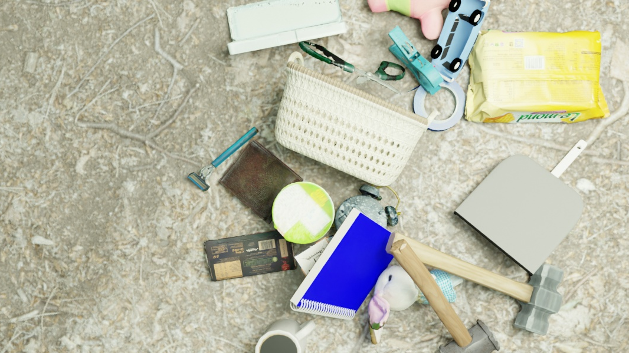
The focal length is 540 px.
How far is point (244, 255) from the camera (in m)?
0.939
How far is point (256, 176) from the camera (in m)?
0.923
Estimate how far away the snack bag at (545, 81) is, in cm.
92.3
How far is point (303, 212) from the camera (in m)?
0.854
